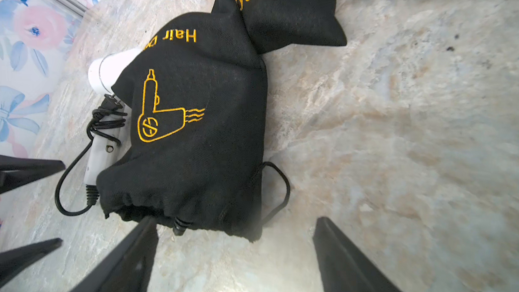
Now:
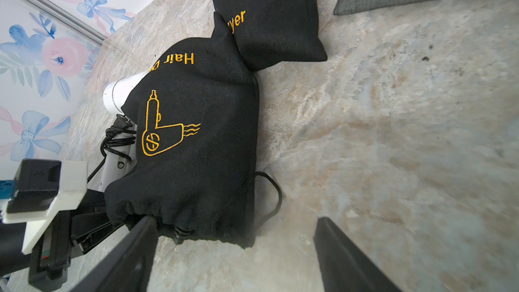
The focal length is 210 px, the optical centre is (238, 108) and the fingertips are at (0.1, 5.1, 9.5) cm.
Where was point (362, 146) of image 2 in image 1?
[378, 138]
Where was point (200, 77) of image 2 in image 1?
[204, 57]
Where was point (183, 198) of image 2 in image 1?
[188, 190]
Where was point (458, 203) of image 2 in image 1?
[479, 200]
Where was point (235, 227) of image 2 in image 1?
[243, 221]
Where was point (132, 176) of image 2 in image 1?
[129, 165]
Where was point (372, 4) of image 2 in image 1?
out of view
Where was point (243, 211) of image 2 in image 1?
[251, 203]
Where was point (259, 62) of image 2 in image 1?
[268, 44]
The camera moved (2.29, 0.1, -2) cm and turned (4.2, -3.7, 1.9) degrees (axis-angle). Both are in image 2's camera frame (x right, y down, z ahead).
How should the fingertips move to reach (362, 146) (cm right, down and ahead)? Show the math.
Same point in image 1: (378, 138)
Lens distortion: small
Corrected for the turn = (378, 138) rotated by (-4.2, 3.7, -1.9) degrees = (402, 151)
Parallax in x = 402 - 362 = 40 px
Pixels from centre = 402 - 238 = 164 px
Depth = (focal length × move right - pixels from centre × move ahead) / parallax = (210 × 2.29 - 164 × (-2)) / 40 = (480.9 - (-328)) / 40 = 808.9 / 40 = 20.2 cm
Right of the camera ≈ 12.0 cm
Down from the camera ≈ 3.4 cm
From the fingertips = (right, down, depth) - fingertips = (12.0, 3.4, 20.2) - (0.1, 5.1, 9.5) = (11.9, -1.7, 10.7) cm
Between the fingers? no
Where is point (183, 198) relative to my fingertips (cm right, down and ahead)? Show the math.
Same point in image 1: (188, 190)
Lens distortion: small
Corrected for the turn = (188, 190) rotated by (-4.2, 3.7, -1.9) degrees = (204, 209)
Parallax in x = 204 - 183 = 21 px
Pixels from centre = 204 - 238 = -34 px
Depth = (focal length × move right - pixels from centre × move ahead) / parallax = (210 × 2.29 - (-34) × (-2)) / 21 = (480.9 - 68) / 21 = 412.9 / 21 = 19.7 cm
Right of the camera ≈ -5.1 cm
Down from the camera ≈ 7.9 cm
From the fingertips = (right, down, depth) - fingertips = (-5.1, 7.9, 19.7) - (0.1, 5.1, 9.5) = (-5.2, 2.8, 10.2) cm
Between the fingers? no
